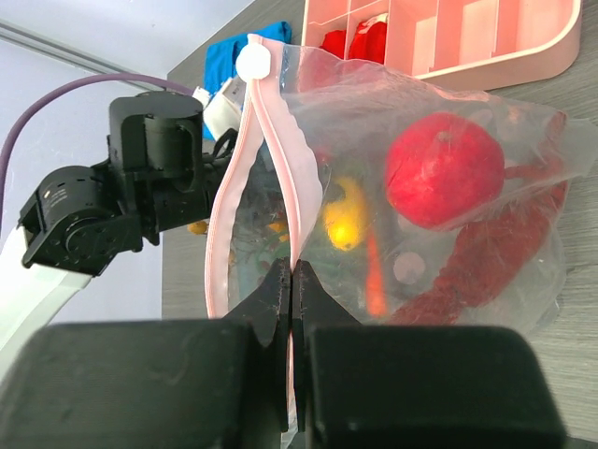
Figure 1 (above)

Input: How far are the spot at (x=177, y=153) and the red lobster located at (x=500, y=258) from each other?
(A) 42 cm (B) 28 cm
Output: B
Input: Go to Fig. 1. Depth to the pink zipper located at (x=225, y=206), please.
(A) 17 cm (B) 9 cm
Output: A
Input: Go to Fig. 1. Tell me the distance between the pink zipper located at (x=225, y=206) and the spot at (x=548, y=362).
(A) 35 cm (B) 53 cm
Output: A
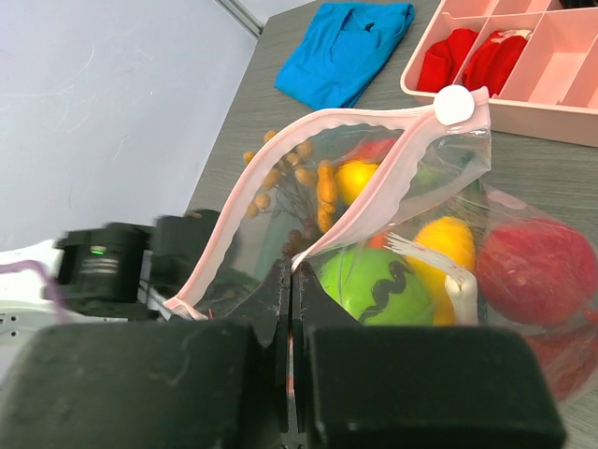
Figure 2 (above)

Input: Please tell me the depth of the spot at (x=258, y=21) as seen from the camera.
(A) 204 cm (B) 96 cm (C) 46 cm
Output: B
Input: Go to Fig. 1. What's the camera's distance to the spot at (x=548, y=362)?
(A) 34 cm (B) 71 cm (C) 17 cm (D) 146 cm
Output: A
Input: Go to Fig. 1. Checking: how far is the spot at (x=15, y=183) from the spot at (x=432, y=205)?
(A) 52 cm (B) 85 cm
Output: B
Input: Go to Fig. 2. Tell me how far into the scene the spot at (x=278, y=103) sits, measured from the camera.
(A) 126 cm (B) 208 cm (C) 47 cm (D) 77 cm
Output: D
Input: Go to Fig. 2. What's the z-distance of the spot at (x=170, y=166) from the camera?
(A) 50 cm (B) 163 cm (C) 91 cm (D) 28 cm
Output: C
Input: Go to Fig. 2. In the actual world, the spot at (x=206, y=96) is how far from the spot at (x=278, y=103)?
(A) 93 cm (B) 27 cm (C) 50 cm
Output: B
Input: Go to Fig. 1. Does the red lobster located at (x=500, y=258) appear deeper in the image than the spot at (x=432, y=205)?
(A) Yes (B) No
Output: A
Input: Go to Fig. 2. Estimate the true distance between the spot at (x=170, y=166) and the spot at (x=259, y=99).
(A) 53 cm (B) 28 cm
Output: B
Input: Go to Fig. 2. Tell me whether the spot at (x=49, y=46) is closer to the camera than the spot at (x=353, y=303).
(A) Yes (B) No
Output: B
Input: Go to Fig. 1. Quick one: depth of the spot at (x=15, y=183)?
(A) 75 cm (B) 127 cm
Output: A
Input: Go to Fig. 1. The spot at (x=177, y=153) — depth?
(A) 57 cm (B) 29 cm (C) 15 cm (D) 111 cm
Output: B
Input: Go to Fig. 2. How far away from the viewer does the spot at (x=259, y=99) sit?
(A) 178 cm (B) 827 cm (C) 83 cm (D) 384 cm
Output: C
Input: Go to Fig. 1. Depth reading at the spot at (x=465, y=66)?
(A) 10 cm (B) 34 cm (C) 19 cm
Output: B
